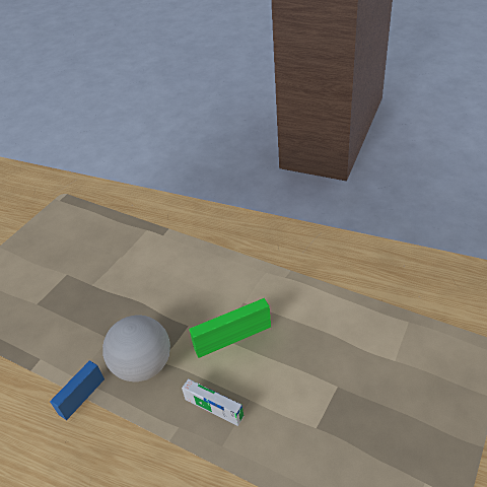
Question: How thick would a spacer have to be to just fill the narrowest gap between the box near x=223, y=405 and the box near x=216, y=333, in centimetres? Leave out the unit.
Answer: 3.9

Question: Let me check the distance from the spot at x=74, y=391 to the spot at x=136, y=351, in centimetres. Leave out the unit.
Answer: 7.5

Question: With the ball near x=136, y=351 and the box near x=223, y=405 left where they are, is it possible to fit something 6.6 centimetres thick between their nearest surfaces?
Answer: no

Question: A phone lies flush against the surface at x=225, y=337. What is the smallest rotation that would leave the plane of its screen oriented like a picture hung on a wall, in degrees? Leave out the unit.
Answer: 0

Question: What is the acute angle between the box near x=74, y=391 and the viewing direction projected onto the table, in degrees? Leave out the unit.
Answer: 39

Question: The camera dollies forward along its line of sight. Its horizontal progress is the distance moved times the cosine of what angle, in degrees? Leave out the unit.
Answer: 45

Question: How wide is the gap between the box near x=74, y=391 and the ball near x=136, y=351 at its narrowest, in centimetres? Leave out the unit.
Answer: 0.8

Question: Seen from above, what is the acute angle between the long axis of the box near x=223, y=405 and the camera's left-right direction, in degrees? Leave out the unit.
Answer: 30

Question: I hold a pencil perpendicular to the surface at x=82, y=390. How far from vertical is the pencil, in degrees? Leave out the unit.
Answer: 89

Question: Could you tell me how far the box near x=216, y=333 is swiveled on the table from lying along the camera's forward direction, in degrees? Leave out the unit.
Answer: 71

